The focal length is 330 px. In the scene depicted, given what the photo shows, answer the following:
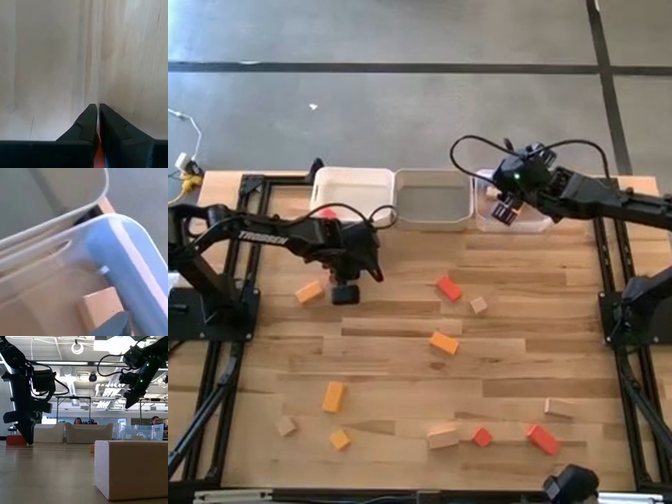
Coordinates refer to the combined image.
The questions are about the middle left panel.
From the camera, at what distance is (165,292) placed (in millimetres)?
225

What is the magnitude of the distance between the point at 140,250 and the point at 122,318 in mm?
127

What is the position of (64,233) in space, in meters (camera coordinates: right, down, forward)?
(-0.010, -0.010, 0.191)

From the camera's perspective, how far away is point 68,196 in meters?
0.26

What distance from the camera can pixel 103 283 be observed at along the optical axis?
275mm

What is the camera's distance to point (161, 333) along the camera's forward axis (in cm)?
26.0

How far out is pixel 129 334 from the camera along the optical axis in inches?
3.61

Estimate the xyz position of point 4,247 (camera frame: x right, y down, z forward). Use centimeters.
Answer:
(-3.8, -0.2, 17.7)

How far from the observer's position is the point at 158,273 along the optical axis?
218 mm

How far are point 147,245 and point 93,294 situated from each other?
0.211ft

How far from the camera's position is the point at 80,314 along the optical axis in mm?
260

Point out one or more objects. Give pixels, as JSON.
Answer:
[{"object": "clear bin", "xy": [145, 328]}, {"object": "pale block", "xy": [106, 310]}]

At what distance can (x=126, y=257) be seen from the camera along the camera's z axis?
0.23 m

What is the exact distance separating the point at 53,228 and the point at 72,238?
2.1 centimetres
